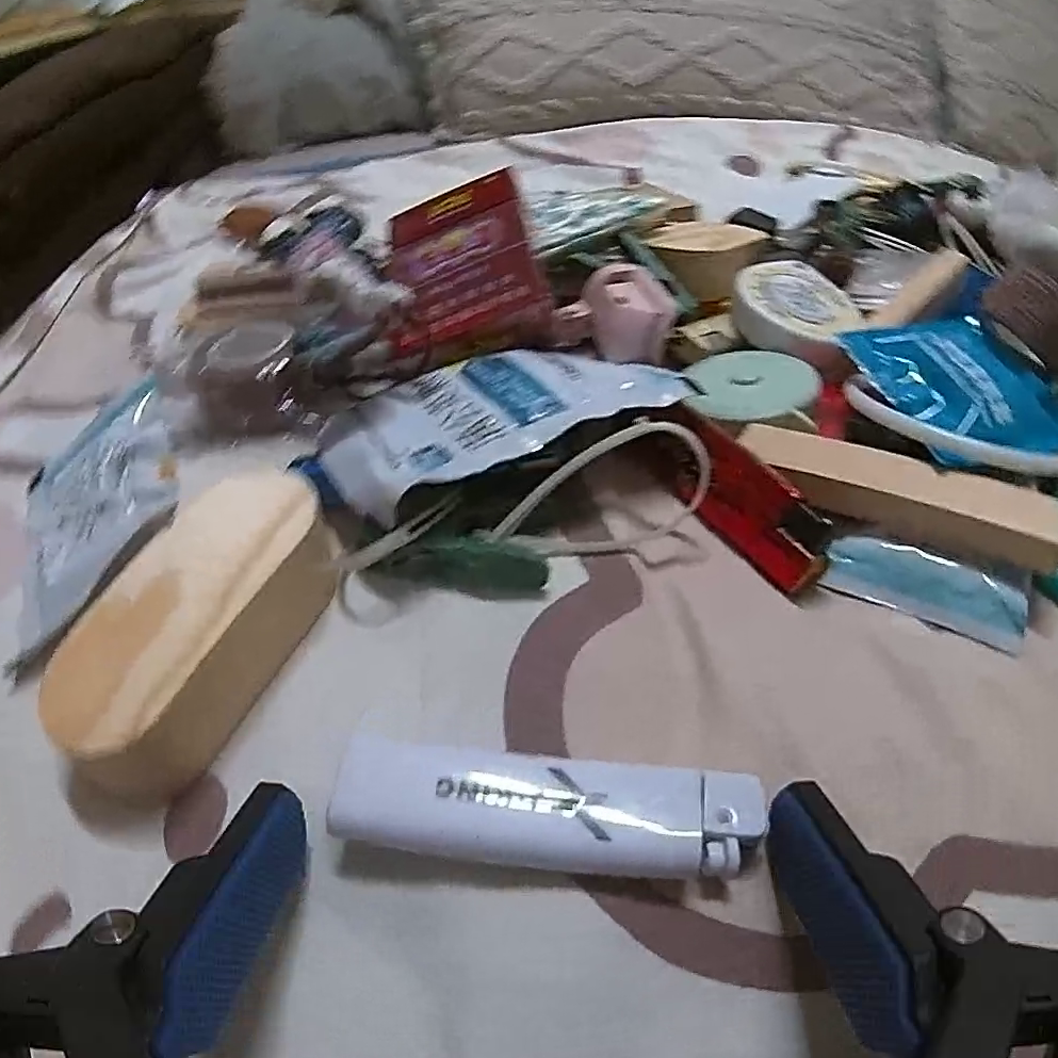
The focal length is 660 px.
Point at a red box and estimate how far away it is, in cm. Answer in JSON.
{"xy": [458, 246], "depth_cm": 20.2}
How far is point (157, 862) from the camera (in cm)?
10.9
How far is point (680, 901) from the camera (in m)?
0.102
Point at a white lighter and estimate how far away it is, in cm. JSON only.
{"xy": [464, 804], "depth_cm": 10.6}
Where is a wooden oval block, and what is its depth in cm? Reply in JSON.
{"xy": [179, 646], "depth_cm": 11.7}
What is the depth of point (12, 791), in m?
0.114
